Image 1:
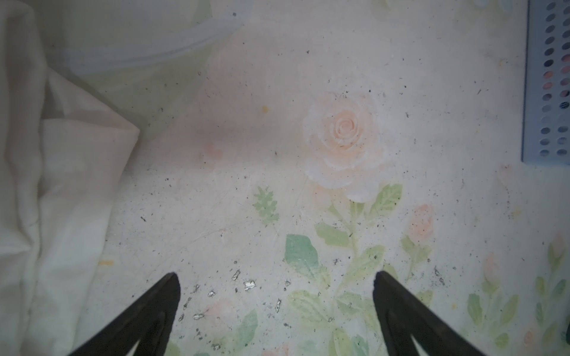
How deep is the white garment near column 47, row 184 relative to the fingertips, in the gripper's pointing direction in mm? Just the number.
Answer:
61
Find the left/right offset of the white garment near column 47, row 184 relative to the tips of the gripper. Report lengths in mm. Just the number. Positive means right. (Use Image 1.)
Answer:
-159
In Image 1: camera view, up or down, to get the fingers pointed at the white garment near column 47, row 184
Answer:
up
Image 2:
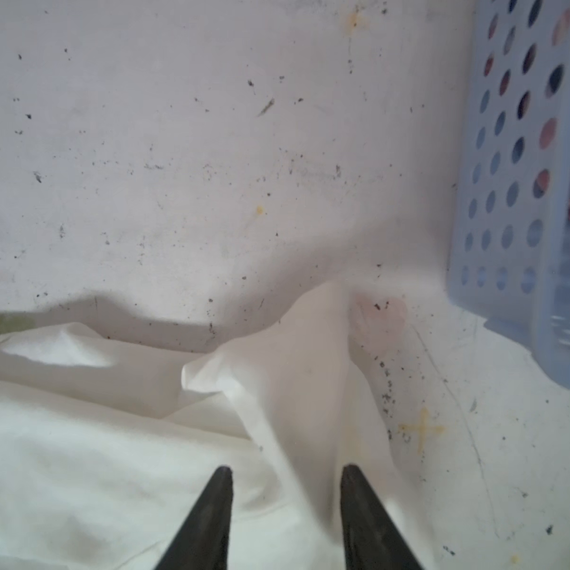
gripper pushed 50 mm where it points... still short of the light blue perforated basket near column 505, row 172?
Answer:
yes
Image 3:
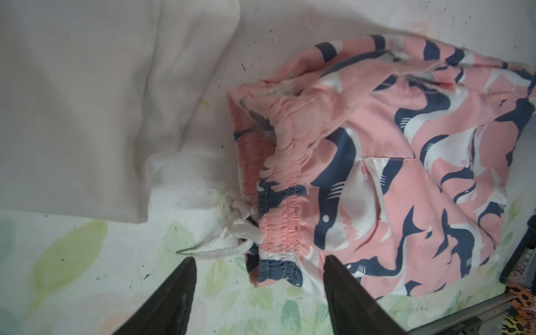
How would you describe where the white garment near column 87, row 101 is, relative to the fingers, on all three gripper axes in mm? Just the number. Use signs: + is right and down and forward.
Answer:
[-82, -72, 32]
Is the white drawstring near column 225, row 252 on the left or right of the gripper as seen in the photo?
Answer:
left
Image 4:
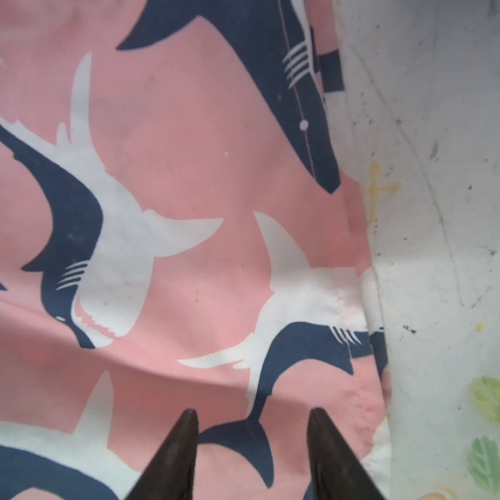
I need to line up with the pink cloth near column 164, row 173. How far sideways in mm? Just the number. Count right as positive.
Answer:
-40
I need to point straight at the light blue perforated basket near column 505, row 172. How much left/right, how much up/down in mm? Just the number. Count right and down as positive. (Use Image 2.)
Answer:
[86, -73]
